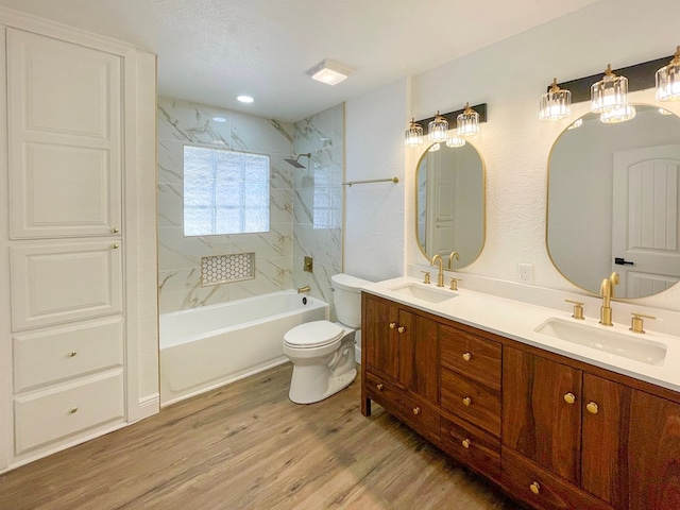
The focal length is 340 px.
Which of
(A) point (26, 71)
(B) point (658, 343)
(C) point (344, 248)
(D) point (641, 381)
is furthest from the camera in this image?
(C) point (344, 248)

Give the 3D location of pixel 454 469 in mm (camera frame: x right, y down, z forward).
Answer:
(608, 1140, 1791)

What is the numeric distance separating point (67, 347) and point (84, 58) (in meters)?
1.61

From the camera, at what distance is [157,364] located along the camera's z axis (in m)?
2.25

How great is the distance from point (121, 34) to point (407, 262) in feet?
7.44

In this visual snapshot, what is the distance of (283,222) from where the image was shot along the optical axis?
12.4 feet

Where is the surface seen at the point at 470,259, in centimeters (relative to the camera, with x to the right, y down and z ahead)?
(83, 3, 216)

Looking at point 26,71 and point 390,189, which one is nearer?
point 26,71

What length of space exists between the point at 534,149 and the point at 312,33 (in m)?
1.37

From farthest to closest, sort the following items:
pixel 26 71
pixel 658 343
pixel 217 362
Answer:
pixel 217 362 → pixel 26 71 → pixel 658 343

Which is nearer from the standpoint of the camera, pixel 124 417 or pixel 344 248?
pixel 124 417

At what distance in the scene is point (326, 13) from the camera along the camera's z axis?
1.67 m

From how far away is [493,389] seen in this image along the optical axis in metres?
1.52

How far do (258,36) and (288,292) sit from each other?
2.54 meters

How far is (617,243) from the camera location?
1575 millimetres

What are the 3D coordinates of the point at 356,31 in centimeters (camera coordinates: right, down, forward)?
(9, -122, 183)

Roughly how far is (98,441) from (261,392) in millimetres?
1008

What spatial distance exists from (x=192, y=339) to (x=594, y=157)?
8.84 feet

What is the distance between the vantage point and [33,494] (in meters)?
1.62

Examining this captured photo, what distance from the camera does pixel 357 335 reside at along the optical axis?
3.01 meters

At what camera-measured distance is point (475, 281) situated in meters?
2.12

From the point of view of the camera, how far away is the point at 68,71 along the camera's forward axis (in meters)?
1.81

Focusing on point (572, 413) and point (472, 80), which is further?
point (472, 80)
